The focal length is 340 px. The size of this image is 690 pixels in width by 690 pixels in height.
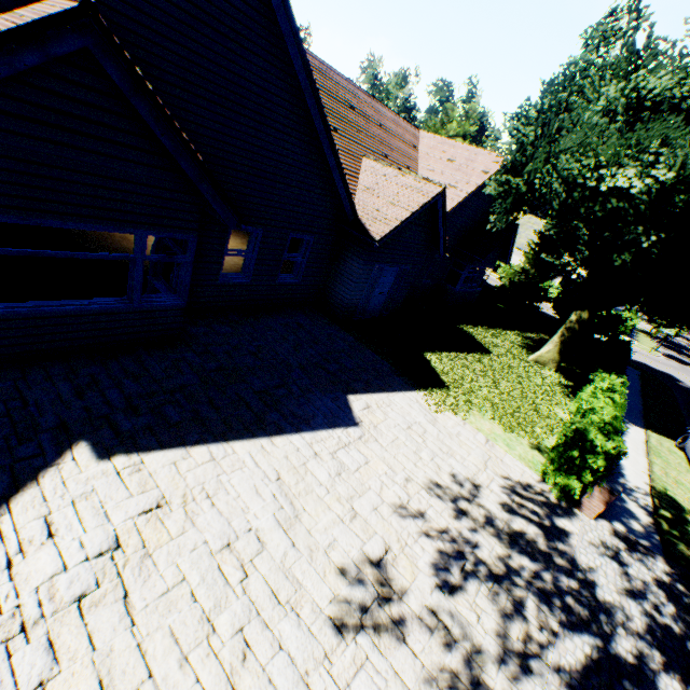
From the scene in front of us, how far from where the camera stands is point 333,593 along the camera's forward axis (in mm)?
4629

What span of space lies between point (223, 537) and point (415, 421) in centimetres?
541

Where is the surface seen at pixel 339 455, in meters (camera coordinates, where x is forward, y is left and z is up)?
(6.84, 0.12, -2.19)

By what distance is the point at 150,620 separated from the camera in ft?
12.3

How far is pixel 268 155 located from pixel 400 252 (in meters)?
6.21

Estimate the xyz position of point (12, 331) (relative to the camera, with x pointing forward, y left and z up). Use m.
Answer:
(5.72, 5.51, 0.22)

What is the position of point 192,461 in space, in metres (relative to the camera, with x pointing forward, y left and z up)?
(5.56, 2.46, -1.89)

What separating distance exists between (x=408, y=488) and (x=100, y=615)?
4.90 meters

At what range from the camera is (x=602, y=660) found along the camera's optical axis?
202 inches

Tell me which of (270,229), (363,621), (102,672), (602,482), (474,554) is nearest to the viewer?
(102,672)

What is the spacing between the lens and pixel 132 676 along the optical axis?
11.0 ft

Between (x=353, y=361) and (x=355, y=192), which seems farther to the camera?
(x=355, y=192)

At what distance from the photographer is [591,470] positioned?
862 cm

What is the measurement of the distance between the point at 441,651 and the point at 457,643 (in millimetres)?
309

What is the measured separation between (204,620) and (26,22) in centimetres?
692

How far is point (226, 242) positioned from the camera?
8.88 meters

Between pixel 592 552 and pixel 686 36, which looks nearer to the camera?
pixel 592 552

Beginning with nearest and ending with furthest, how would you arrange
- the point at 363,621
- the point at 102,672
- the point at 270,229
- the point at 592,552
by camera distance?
1. the point at 102,672
2. the point at 363,621
3. the point at 592,552
4. the point at 270,229

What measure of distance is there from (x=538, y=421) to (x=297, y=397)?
26.8 ft

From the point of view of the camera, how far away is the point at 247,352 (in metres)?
8.80

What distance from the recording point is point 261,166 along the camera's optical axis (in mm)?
8469

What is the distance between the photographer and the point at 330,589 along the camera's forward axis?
4660 millimetres

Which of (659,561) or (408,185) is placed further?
(408,185)
